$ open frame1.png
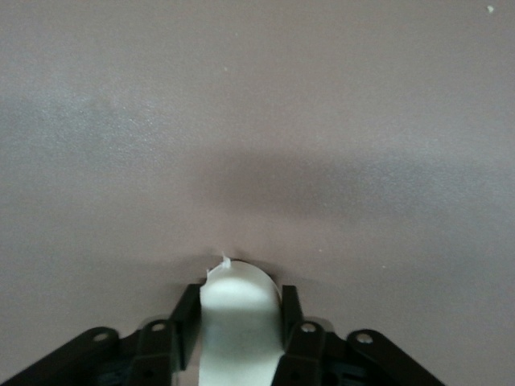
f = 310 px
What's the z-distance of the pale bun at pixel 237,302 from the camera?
Approximately 0.141 metres.
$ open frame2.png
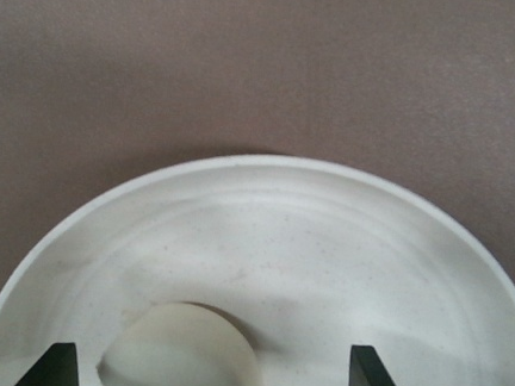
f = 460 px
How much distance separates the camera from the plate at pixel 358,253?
Approximately 0.165 metres.
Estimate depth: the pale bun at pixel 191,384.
Approximately 0.163 metres.
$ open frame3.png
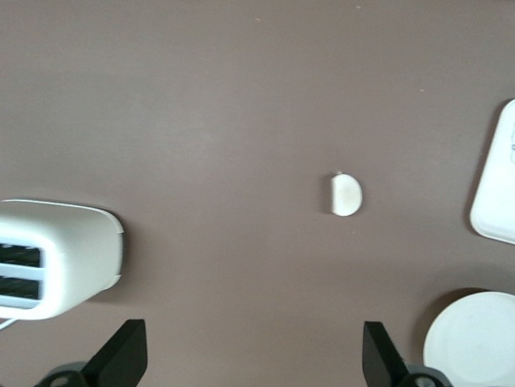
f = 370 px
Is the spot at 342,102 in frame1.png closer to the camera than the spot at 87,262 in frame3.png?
Yes.
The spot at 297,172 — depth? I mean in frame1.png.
Approximately 0.160 metres.
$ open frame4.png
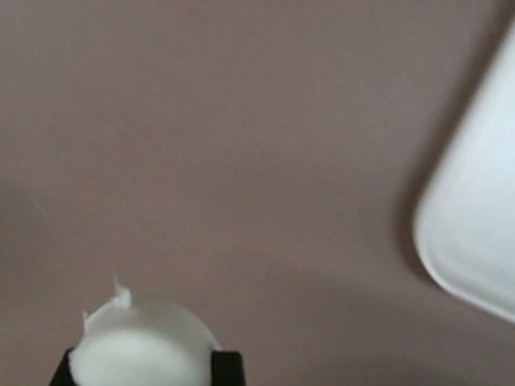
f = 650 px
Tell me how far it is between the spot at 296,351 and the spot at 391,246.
Approximately 0.071 metres.
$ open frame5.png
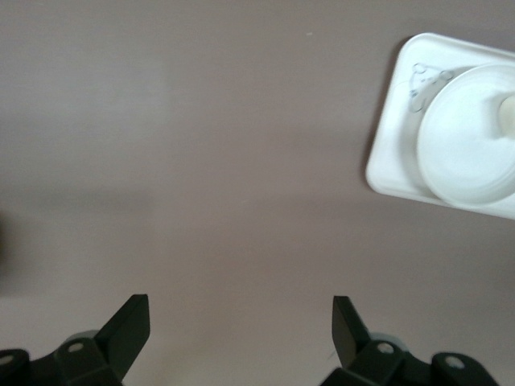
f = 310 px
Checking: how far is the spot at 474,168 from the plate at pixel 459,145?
Approximately 0.044 metres.
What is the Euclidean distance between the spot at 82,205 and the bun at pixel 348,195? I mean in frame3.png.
Approximately 0.434 metres.
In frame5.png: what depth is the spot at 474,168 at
Approximately 0.466 metres.
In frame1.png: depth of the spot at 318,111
Approximately 0.157 metres.
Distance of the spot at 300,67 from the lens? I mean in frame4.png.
Approximately 0.307 metres.
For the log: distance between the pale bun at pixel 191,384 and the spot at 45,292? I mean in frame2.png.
Approximately 0.061 metres.
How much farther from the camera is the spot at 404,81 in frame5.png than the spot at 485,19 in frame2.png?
0.278 metres.
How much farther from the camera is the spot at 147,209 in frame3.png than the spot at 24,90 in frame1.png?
0.466 metres.
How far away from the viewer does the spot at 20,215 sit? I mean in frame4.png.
Approximately 0.304 metres.
